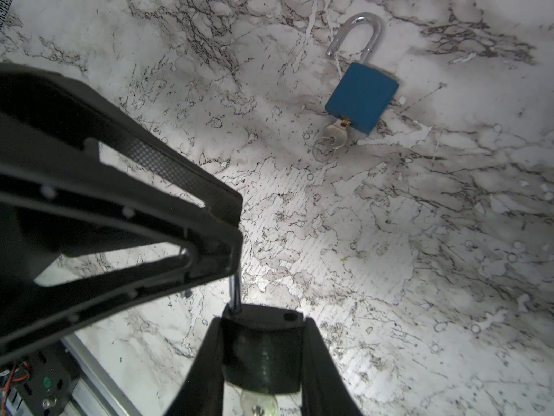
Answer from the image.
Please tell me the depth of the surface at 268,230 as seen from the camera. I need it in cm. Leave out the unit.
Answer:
19.1
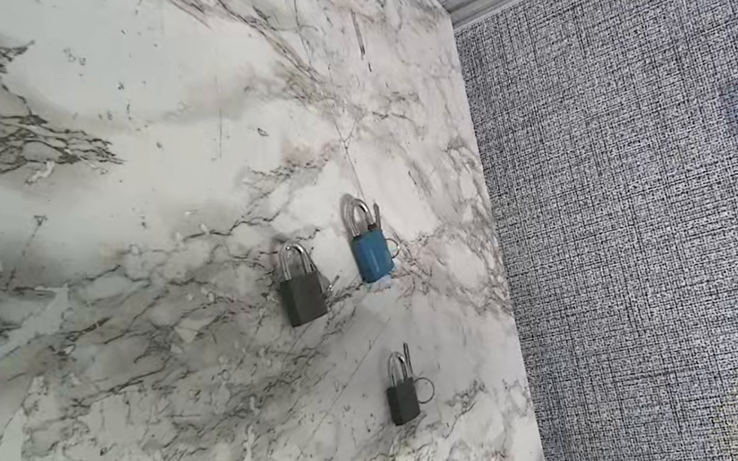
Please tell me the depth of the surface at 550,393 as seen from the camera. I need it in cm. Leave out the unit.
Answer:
76.0
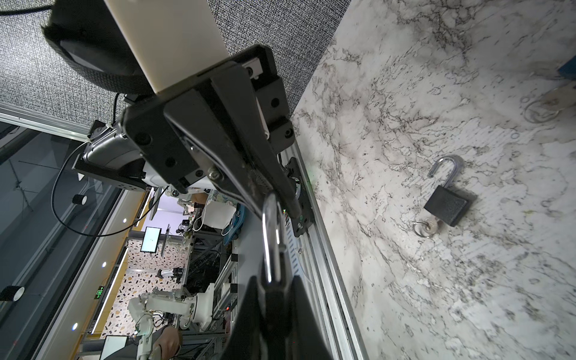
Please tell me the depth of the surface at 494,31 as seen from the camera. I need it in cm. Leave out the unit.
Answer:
20.9
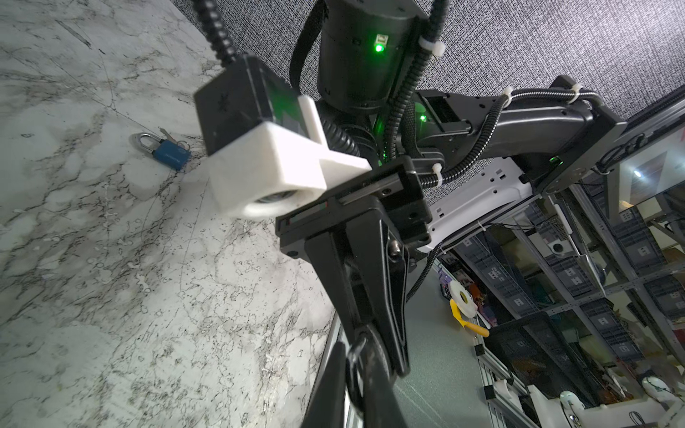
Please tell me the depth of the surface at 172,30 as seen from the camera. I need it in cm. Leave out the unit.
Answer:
50.8
